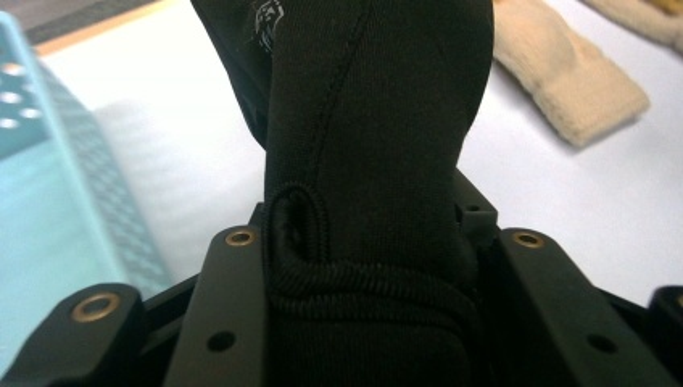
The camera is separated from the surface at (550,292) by 6 cm.
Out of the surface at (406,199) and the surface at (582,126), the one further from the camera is the surface at (582,126).
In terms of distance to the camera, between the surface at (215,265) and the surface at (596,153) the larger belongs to the surface at (596,153).
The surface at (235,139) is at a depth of 26 cm.
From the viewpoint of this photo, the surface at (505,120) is 27 cm away.
